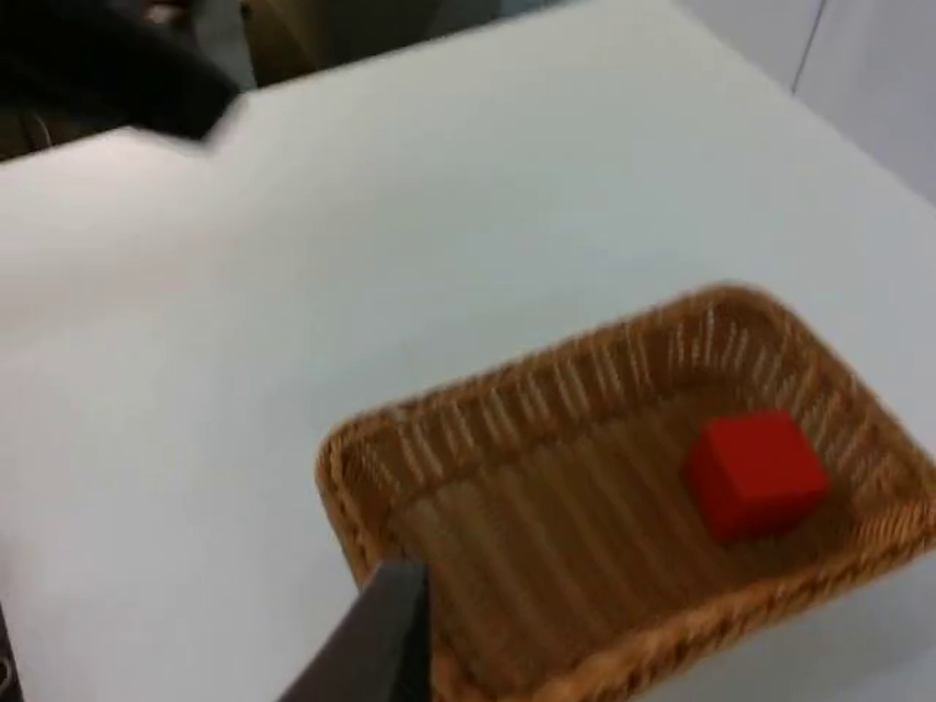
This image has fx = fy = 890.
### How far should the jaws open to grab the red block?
Roughly 6.7 centimetres.

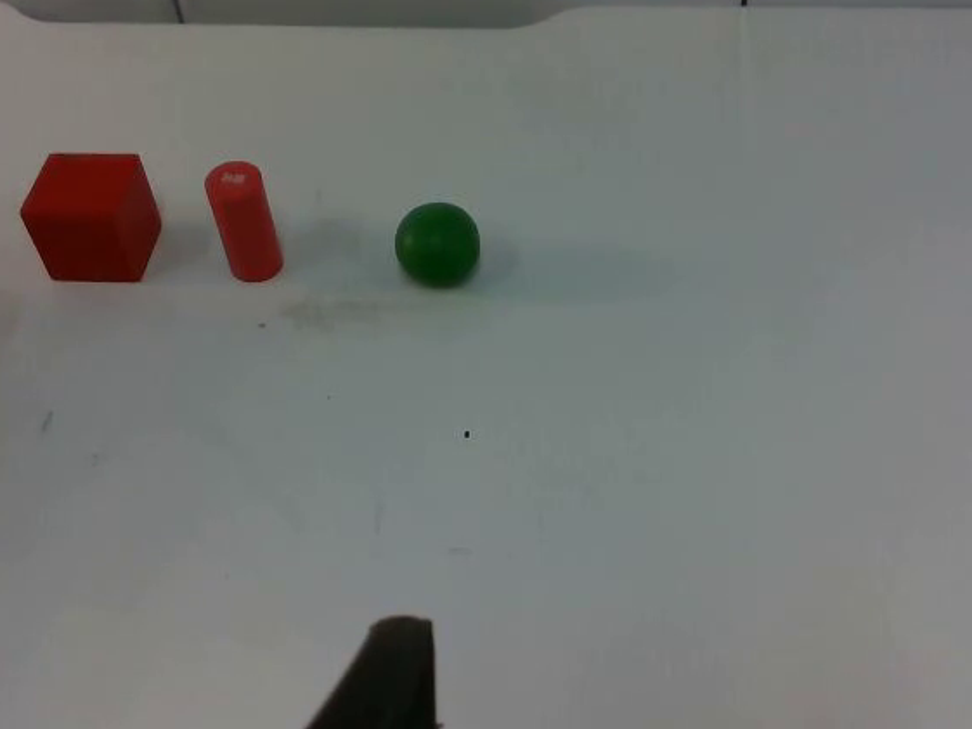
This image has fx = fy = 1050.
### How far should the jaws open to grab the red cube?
Roughly 7.3 centimetres.

